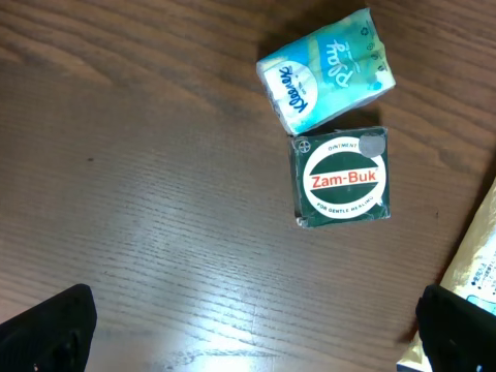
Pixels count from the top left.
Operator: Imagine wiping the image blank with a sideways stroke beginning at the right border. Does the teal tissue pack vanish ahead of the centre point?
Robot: yes
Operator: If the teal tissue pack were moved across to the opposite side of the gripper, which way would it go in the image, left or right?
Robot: left
